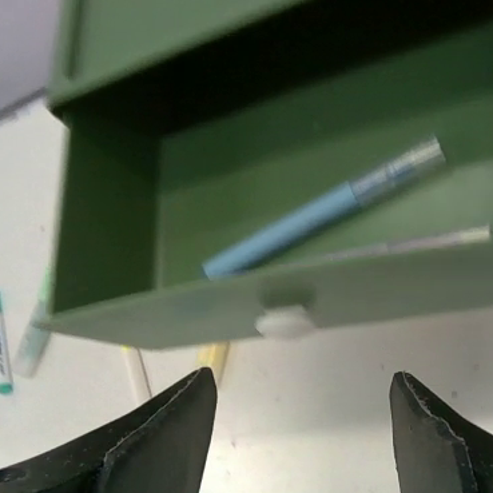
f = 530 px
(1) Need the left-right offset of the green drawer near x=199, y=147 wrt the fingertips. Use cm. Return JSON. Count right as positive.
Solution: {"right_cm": -6}
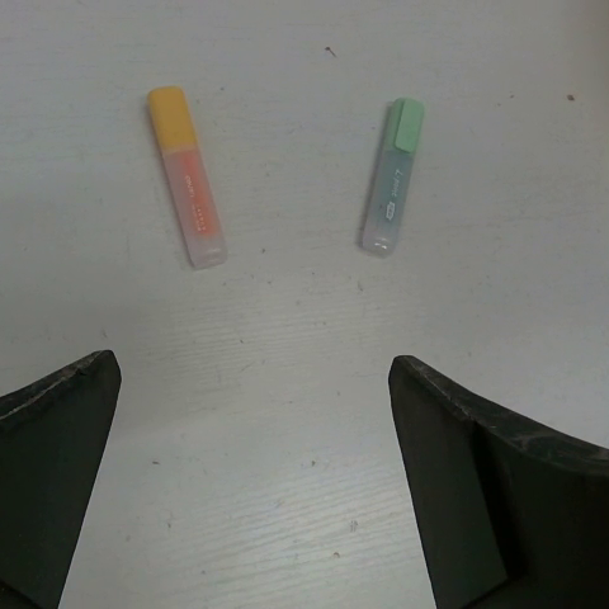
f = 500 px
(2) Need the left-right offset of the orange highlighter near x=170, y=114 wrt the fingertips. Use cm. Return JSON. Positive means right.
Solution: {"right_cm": -6}
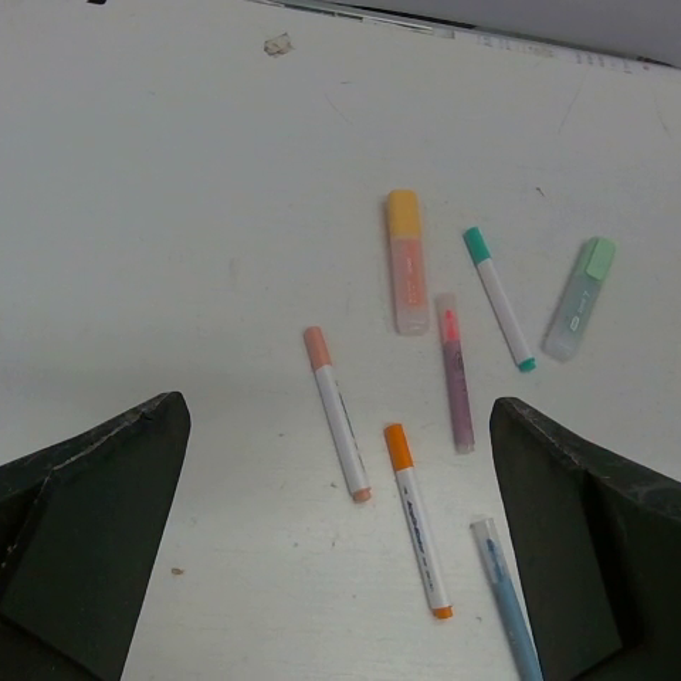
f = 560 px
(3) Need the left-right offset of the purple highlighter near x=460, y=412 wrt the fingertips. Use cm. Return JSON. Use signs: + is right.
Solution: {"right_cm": 8}
